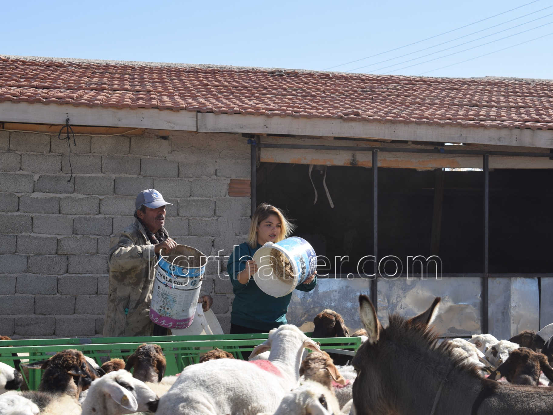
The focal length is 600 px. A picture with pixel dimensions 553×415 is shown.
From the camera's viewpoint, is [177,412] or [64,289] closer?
[177,412]

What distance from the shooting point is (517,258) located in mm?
13917

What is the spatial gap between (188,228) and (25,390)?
12.4 feet

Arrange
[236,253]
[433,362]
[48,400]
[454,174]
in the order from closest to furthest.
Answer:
1. [433,362]
2. [48,400]
3. [236,253]
4. [454,174]

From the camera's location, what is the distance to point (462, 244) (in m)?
14.6

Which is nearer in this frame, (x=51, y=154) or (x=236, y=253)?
(x=236, y=253)

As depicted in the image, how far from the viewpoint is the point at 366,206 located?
1384cm

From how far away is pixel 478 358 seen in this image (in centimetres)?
444

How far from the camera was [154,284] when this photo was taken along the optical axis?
470 centimetres

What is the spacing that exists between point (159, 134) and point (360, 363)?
512 cm

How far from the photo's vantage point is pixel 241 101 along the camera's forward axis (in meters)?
7.84

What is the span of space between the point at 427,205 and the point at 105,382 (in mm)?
12332

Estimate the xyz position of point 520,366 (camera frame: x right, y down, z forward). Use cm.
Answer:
(153, 99, 372)

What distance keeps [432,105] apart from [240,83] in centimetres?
305

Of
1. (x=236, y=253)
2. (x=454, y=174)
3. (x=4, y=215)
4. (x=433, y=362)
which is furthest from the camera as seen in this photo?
(x=454, y=174)

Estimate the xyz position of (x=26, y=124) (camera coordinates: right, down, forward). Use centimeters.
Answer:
(-292, -96, 703)

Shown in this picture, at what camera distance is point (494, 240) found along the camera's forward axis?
552 inches

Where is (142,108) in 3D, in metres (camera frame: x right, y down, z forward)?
(-1.51, -1.12, 6.80)

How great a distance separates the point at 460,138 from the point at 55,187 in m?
5.03

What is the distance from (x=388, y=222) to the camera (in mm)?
14481

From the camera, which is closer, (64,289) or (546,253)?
(64,289)

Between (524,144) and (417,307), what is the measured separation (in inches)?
99.7

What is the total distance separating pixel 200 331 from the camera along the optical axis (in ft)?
16.7
